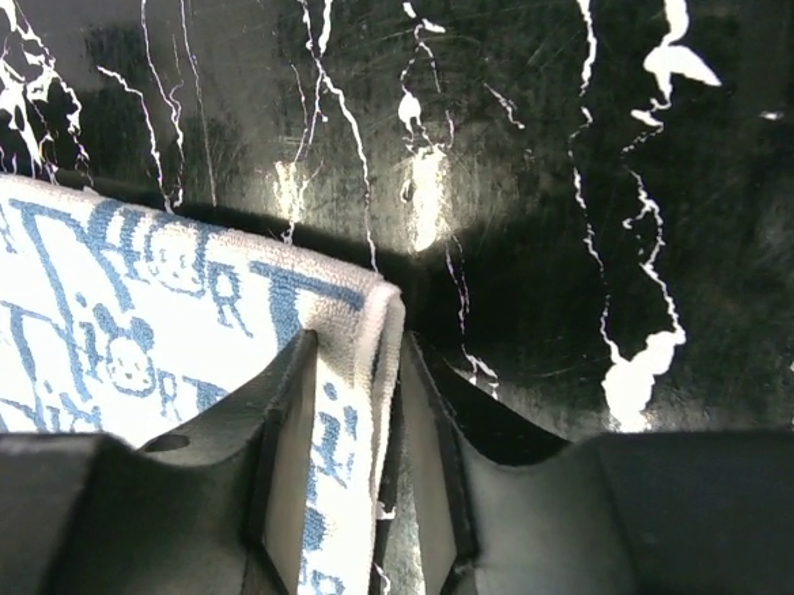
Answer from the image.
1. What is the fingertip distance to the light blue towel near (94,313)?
Estimated at 4.5 inches.
